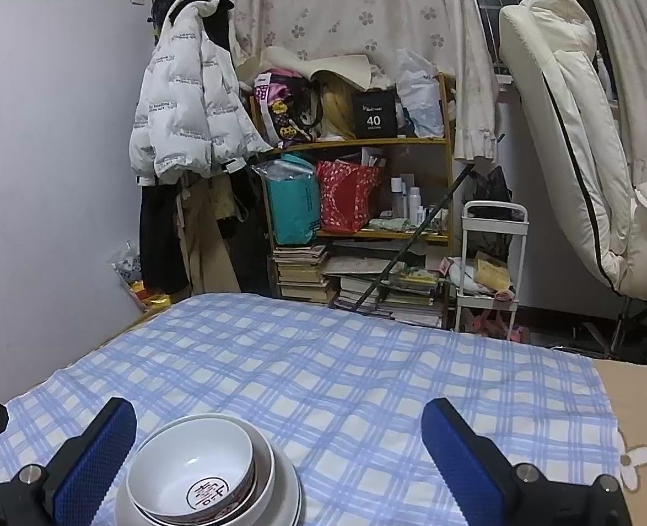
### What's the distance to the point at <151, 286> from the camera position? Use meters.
Looks like 1.239 m.

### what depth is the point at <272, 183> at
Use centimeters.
The camera is 117.2 cm from the point at <272, 183>.

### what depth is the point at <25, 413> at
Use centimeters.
I'd say 35.5 cm.

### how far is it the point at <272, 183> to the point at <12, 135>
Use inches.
My estimate is 41.1 in.

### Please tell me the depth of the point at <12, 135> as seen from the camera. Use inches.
31.5 in.

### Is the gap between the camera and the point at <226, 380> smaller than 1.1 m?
yes

